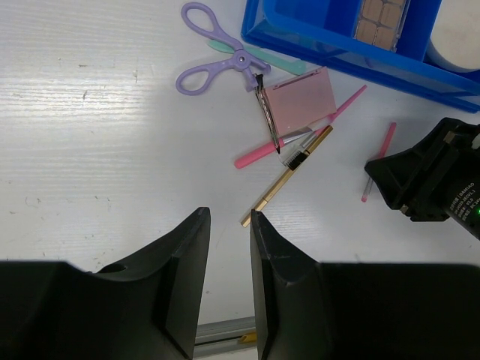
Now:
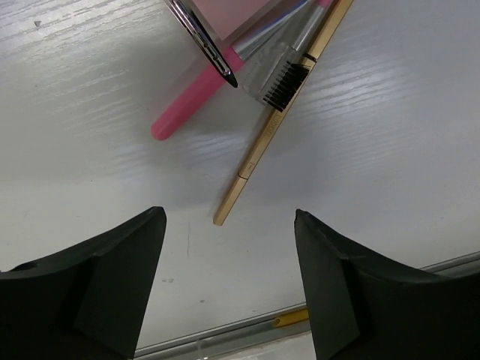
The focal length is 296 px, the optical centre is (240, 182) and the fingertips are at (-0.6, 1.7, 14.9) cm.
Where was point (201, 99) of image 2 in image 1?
[263, 154]
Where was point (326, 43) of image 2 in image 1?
[314, 148]
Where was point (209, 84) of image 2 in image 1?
[268, 149]
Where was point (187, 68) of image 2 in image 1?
[260, 142]
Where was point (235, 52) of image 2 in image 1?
[282, 140]
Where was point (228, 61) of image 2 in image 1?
[279, 143]
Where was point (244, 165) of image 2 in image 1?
[268, 194]
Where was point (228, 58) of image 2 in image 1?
[279, 142]
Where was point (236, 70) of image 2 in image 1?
[281, 147]
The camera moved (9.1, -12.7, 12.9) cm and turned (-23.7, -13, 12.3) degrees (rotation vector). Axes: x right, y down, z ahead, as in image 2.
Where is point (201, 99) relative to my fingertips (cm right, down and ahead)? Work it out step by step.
Same point in image 1: (263, 154)
Lens distortion: small
With the camera's turn undone = (263, 154) rotated by (23.7, 13, -12.3) degrees = (319, -1)
Parallax in x = 319 − 201 = 118 px
Pixels from centre = 319 − 240 = 79 px
Depth = (focal length × move right − pixels from centre × move ahead) / parallax = (296 × 9.1 − 79 × 12.9) / 118 = (2693.6 − 1019.1) / 118 = 1674.5 / 118 = 14.2 cm
Right of the camera = (x − centre x) × depth / focal length = (201 − 240) × 14.2 / 296 = -1.9 cm
Down from the camera = (y − centre y) × depth / focal length = (99 − 182) × 14.2 / 296 = -4.0 cm
Offset = (right, down, depth) − fingertips = (-1.9, -4.0, 14.2) − (-0.6, 1.7, 14.9) = (-1.3, -5.7, -0.7) cm
Between the fingers? no
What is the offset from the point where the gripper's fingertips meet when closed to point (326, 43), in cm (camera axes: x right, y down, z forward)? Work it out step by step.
Same point in image 1: (314, 148)
Lens distortion: small
With the camera's turn undone = (314, 148) rotated by (23.7, 13, -12.3) degrees = (385, -30)
Parallax in y = -30 − 43 = -73 px
Pixels from centre = -30 − 182 = -212 px
Depth = (focal length × move down − pixels from centre × move ahead) / parallax = (296 × (-12.7) − (-212) × 12.9) / (-73) = (-3759.2 − (-2734.8)) / (-73) = -1024.4 / (-73) = 14.0 cm
Right of the camera = (x − centre x) × depth / focal length = (326 − 240) × 14.0 / 296 = 4.1 cm
Down from the camera = (y − centre y) × depth / focal length = (43 − 182) × 14.0 / 296 = -6.6 cm
Offset = (right, down, depth) − fingertips = (4.1, -6.6, 14.0) − (-0.6, 1.7, 14.9) = (4.7, -8.3, -0.9) cm
Between the fingers? no
